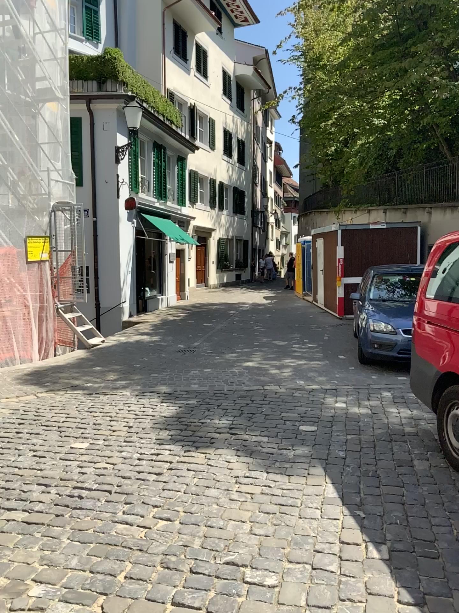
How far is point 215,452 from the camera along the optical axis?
4203 mm

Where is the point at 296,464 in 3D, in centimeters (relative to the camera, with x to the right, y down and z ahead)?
(51, 124, 399)

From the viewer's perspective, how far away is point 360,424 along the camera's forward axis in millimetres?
4852

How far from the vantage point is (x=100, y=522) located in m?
3.01

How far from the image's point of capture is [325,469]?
12.7 feet

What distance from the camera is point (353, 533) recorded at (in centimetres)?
291

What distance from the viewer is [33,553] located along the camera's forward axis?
2.67 meters

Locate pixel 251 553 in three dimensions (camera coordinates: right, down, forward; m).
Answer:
(0.11, 1.33, 2.74)

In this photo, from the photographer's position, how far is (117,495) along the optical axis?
338 cm

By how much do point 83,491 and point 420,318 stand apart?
10.2 ft

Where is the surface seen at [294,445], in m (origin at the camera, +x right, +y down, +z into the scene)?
(0.54, 1.20, 4.38)

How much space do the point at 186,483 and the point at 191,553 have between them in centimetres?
89

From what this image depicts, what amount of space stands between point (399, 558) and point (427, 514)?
1.90 ft

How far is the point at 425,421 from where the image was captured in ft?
16.1

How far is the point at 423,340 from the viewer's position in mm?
4434
